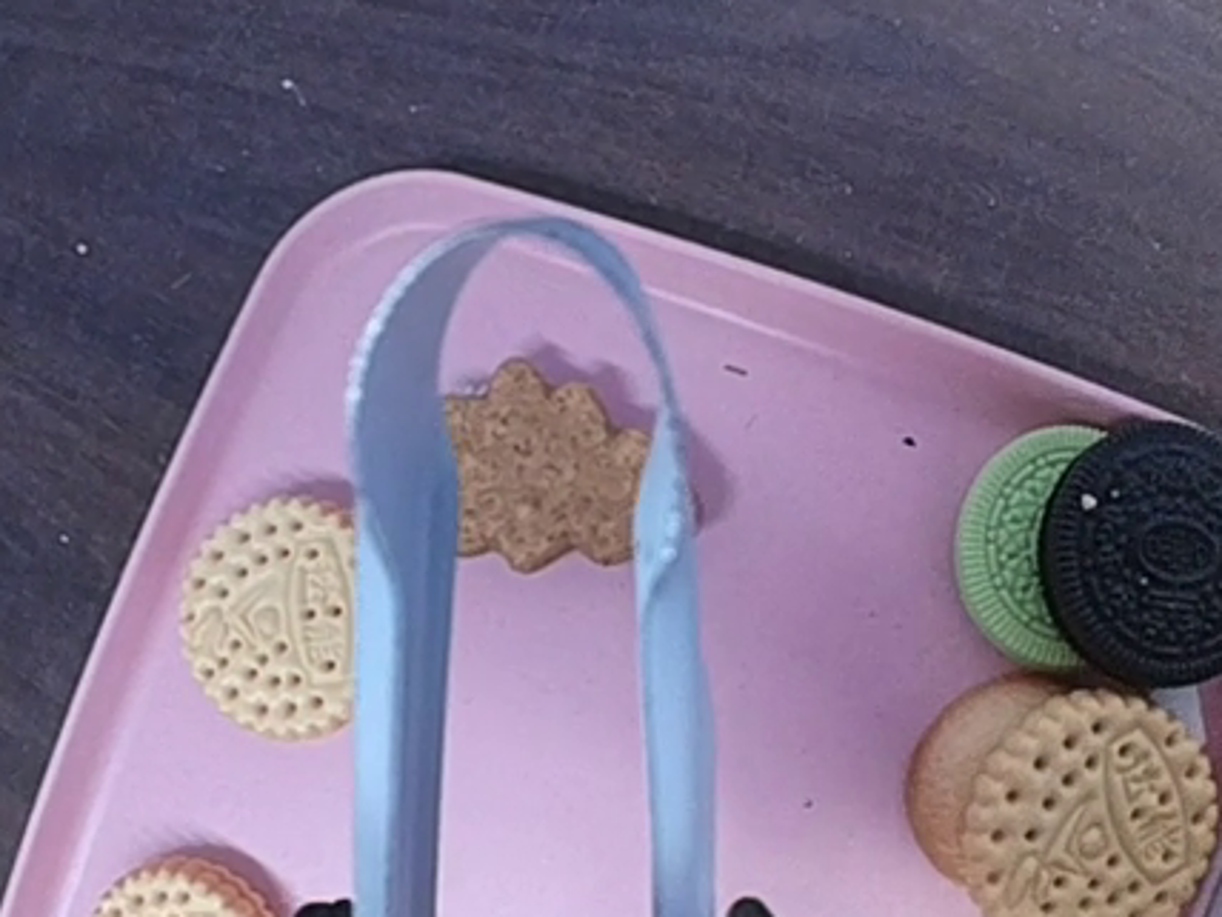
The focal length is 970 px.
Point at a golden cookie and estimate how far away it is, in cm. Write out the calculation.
Position in the image: (269, 589)
Endpoints: (266, 504), (266, 735)
Size in the image = 735 - 504 = 231 px
Actual size ≈ 4.6 cm
Distance = focal length × actual size / size in the image = 970 × 4.6 / 231 = 19.3 cm
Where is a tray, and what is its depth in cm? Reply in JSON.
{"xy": [849, 418], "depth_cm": 17.6}
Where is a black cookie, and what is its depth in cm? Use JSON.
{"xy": [1166, 569], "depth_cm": 13.3}
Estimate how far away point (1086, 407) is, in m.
0.159
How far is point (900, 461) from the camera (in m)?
0.171
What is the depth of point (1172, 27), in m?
0.181
